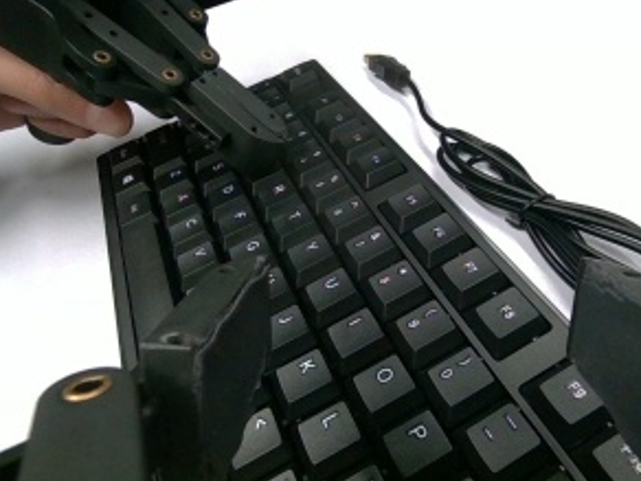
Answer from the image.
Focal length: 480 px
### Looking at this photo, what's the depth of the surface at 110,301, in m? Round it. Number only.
0.21

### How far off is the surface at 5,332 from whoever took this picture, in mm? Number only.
213

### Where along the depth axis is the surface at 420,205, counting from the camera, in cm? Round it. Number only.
17

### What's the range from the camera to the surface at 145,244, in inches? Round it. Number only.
8

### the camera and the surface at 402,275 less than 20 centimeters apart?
yes

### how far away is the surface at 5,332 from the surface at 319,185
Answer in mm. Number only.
145

